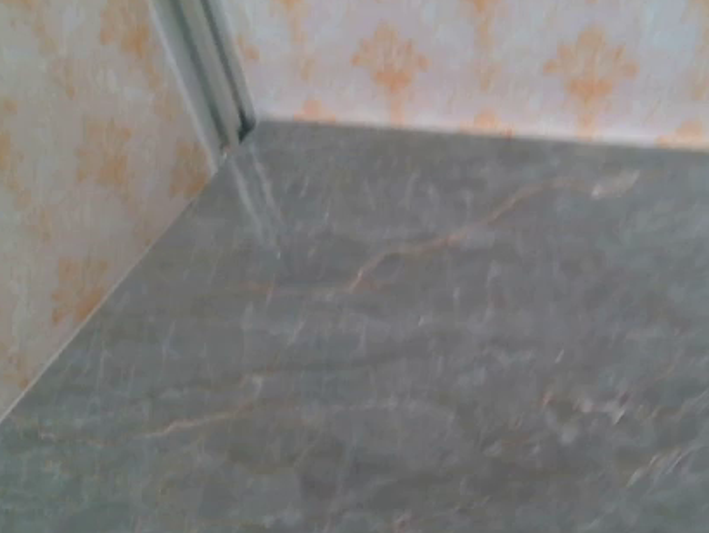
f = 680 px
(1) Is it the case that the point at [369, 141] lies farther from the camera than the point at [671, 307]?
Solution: Yes.
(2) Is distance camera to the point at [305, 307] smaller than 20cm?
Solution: No.
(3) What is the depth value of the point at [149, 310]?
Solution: Approximately 40.5cm.
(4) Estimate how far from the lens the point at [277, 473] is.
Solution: Approximately 30.4cm.
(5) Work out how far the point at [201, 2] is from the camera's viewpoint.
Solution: Approximately 52.1cm.
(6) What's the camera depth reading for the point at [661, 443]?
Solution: Approximately 27.6cm.
